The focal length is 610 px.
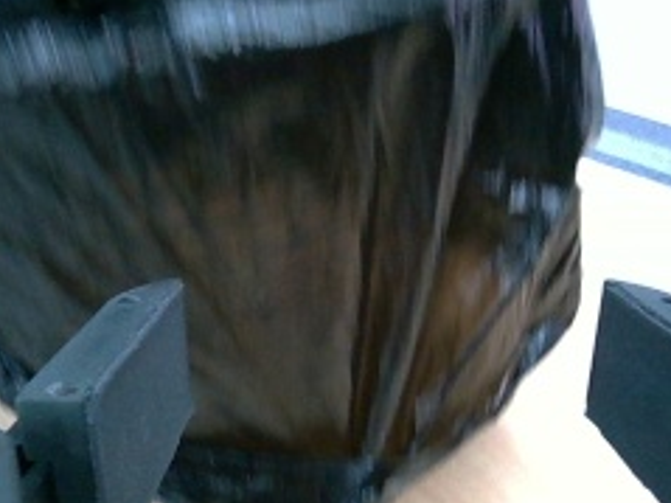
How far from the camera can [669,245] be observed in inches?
18.31

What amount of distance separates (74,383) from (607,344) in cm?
7.7

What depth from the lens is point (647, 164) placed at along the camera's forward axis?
1762mm

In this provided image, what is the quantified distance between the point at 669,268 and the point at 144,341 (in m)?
0.45

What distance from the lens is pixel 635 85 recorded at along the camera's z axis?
6.070 ft

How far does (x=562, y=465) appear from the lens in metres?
0.32

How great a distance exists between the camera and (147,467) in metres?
0.08

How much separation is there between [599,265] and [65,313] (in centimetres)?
38.6

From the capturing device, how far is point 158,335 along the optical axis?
0.285 feet

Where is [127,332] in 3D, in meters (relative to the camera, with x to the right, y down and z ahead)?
(-0.028, 0.011, 0.081)

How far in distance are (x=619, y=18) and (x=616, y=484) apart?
5.975 ft

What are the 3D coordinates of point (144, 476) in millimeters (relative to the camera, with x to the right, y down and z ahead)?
(-25, 30, 80)

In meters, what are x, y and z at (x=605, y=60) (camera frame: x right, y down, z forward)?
(0.826, -0.583, 1.894)

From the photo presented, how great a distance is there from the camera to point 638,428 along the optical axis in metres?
0.09

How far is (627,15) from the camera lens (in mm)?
1775

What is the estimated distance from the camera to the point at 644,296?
0.298 ft

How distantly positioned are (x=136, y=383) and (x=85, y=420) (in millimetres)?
12
